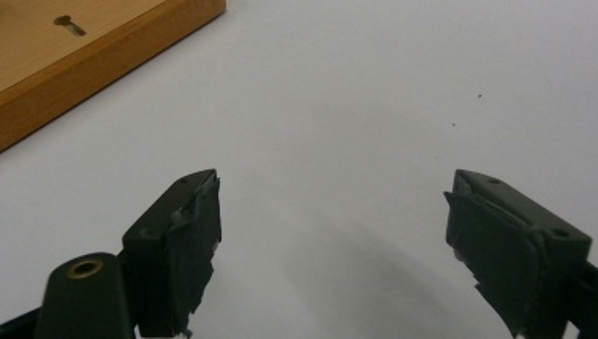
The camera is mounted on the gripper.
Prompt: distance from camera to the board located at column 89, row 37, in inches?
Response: 7.3

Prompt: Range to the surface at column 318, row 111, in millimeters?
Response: 181

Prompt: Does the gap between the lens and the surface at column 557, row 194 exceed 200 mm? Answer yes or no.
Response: No.

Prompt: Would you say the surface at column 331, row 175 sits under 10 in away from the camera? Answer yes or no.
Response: Yes.

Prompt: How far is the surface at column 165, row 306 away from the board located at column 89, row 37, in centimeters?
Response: 17.6

